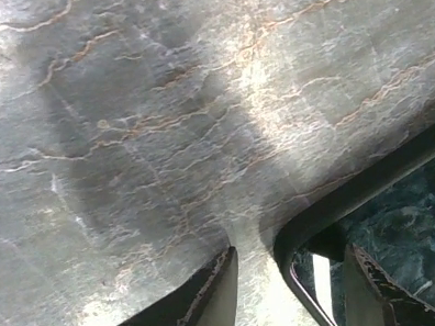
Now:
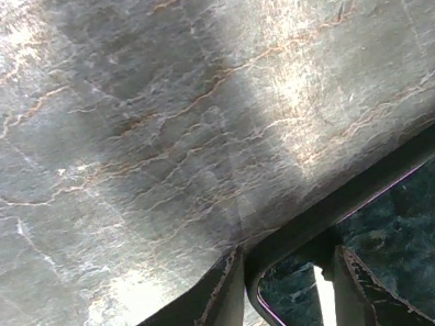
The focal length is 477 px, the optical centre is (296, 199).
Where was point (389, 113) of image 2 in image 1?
[416, 77]
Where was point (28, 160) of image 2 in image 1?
[69, 109]
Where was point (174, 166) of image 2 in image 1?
[213, 122]
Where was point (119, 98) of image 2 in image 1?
[166, 46]
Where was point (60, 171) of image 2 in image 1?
[101, 123]
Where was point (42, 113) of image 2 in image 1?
[88, 58]
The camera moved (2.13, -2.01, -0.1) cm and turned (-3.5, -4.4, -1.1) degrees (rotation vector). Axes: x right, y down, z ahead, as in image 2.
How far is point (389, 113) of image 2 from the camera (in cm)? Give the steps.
Match in image 1: (416, 77)
Lens distortion: small
Corrected for the turn = (416, 77) rotated by (3.5, 4.4, 1.1) degrees = (461, 45)
Parallax in x = 461 - 389 = 72 px
Pixels from centre = 461 - 296 = 165 px
Depth = (focal length * move right - pixels from centre * move ahead) / parallax = (477 * 2.13 - 165 * (-0.1)) / 72 = (1016.01 - (-16.5)) / 72 = 1032.51 / 72 = 14.3 cm
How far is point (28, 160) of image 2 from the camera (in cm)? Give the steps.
Match in image 1: (69, 109)
Lens distortion: small
Corrected for the turn = (69, 109) rotated by (3.5, 4.4, 1.1) degrees = (112, 78)
Parallax in x = 112 - 28 = 84 px
Pixels from centre = 112 - 296 = -184 px
Depth = (focal length * move right - pixels from centre * move ahead) / parallax = (477 * 2.13 - (-184) * (-0.1)) / 84 = (1016.01 - 18.4) / 84 = 997.61 / 84 = 11.9 cm
